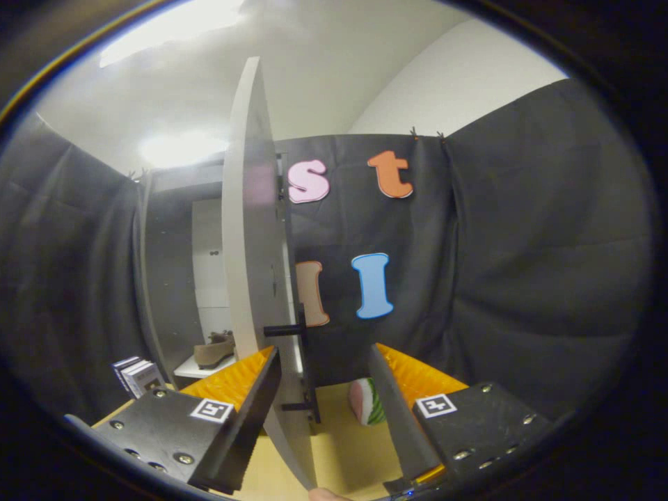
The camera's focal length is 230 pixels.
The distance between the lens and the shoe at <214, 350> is 49.1 centimeters.
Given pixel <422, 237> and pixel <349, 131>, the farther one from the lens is pixel <349, 131>.
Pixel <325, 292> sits 91.0 centimeters from the camera.
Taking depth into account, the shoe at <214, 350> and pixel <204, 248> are 42.9 centimeters apart.
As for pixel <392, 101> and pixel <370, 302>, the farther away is pixel <392, 101>.
